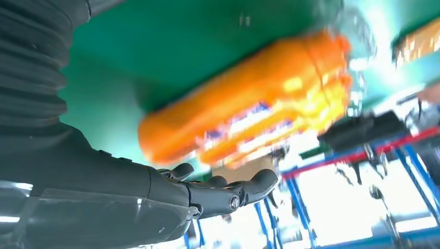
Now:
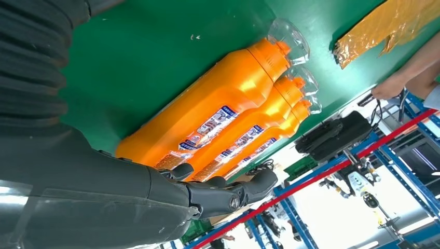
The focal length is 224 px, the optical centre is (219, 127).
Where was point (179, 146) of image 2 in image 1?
[205, 135]
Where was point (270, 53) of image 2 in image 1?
[327, 49]
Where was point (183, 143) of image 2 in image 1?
[209, 133]
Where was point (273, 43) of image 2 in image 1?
[332, 36]
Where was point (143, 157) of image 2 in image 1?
[166, 139]
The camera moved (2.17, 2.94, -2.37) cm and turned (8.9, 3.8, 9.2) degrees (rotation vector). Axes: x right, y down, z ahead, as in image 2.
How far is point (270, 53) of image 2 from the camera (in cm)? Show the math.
Same point in image 1: (327, 49)
Lens distortion: small
Without the rotation = (327, 49) rotated by (-8.9, -3.8, -9.2) degrees = (295, 74)
Parallax in x = 295 - 270 = 25 px
Pixels from centre = 295 - 219 = 76 px
Depth = (focal length × move right - pixels from centre × move ahead) / parallax = (224 × 2.17 - 76 × (-2.37)) / 25 = (486.08 - (-180.12)) / 25 = 666.2 / 25 = 26.6 cm
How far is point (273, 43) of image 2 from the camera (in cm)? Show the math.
Same point in image 1: (332, 36)
Lens distortion: small
Without the rotation = (332, 36) rotated by (-8.9, -3.8, -9.2) degrees = (297, 62)
Parallax in x = 297 - 273 = 24 px
Pixels from centre = 297 - 219 = 78 px
Depth = (focal length × move right - pixels from centre × move ahead) / parallax = (224 × 2.17 - 78 × (-2.37)) / 24 = (486.08 - (-184.86)) / 24 = 670.94 / 24 = 28.0 cm
